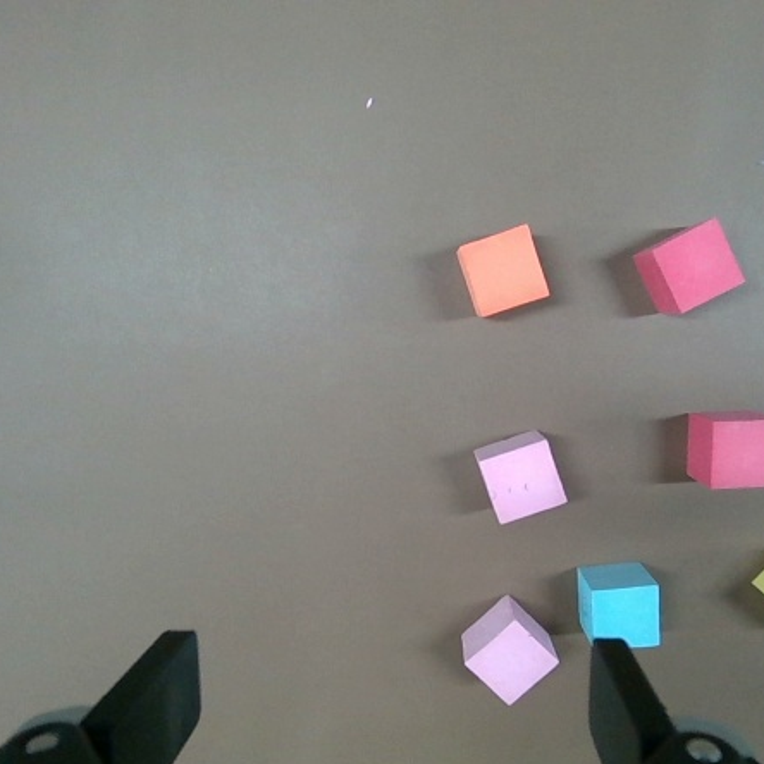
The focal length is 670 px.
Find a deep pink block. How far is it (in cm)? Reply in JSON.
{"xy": [735, 443], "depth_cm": 57.6}
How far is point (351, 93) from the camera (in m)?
0.59
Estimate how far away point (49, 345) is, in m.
0.62
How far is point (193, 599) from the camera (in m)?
0.66
